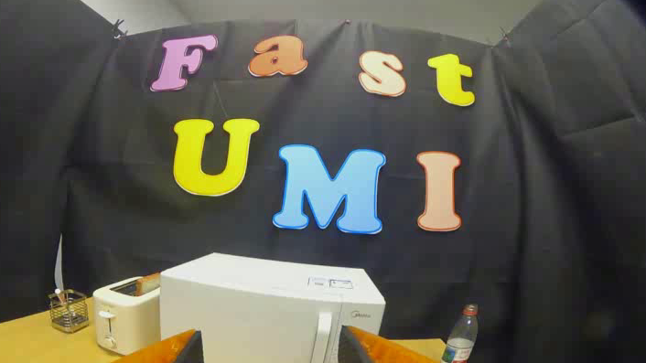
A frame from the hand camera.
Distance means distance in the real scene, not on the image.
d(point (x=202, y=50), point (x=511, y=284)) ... 155.9 centimetres
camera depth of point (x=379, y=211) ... 94.0 centimetres
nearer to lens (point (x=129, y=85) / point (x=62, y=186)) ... point (x=62, y=186)
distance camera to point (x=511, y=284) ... 84.0 centimetres
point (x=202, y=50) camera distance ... 108.4 centimetres
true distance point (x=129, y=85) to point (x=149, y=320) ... 108.4 centimetres
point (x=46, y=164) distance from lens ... 77.8 centimetres
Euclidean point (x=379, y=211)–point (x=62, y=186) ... 120.1 centimetres
